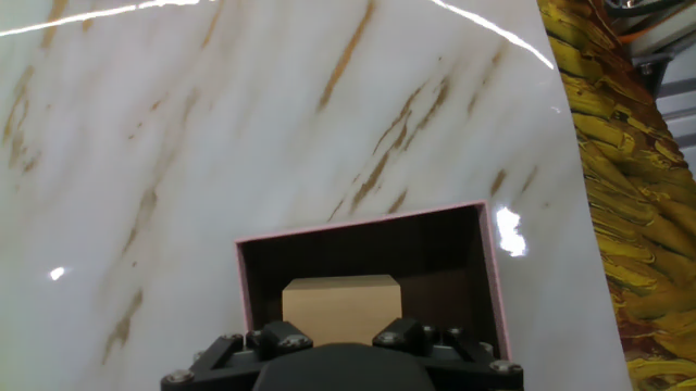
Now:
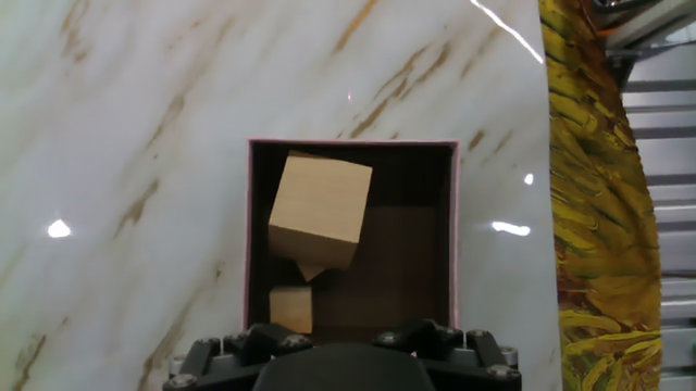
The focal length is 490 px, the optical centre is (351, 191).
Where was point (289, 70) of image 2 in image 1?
[271, 138]
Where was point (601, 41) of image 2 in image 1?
[625, 49]
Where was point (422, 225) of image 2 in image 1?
[453, 291]
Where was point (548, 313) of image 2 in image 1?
[615, 367]
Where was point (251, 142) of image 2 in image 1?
[239, 245]
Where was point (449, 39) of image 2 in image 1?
[448, 72]
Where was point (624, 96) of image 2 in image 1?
[659, 101]
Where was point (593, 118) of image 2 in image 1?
[628, 137]
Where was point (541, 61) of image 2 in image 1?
[556, 79]
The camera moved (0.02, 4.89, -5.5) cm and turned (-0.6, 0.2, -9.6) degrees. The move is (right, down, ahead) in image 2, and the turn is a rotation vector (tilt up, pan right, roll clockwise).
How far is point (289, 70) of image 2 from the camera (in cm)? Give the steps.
Match in image 1: (271, 138)
Lens distortion: small
With the camera's turn undone = (271, 138) rotated by (0.6, -0.2, 9.6) degrees = (280, 120)
Shift in y = 120 - 70 = 50 px
Pixels from centre = 120 - 191 = -71 px
Depth = (focal length * move down - pixels from centre * move ahead) / shift = (490 * 4.89 - (-71) * (-5.5)) / 50 = (2396.1 - 390.5) / 50 = 2005.6 / 50 = 40.1 cm
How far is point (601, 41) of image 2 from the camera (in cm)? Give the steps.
Match in image 1: (625, 49)
Lens distortion: small
With the camera's turn undone = (625, 49) rotated by (0.6, -0.2, 9.6) degrees = (644, 91)
Shift in y = 91 - 41 = 50 px
Pixels from centre = 91 - 191 = -100 px
Depth = (focal length * move down - pixels from centre * move ahead) / shift = (490 * 4.89 - (-100) * (-5.5)) / 50 = (2396.1 - 550) / 50 = 1846.1 / 50 = 36.9 cm
